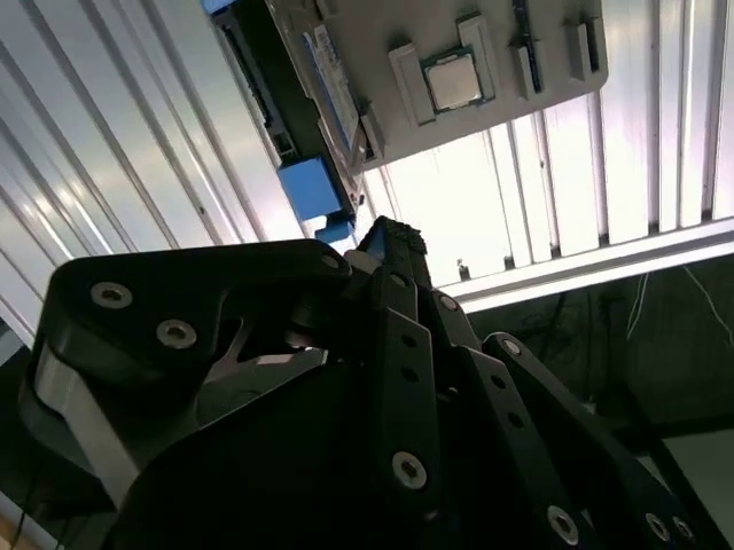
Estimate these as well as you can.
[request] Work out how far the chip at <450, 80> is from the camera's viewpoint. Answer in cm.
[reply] 30.8
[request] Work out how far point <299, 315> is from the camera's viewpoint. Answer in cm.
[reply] 10.8
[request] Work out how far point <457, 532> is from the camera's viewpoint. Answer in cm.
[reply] 6.5
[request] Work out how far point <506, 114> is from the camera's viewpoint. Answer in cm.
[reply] 32.6
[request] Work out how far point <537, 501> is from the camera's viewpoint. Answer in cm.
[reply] 6.6
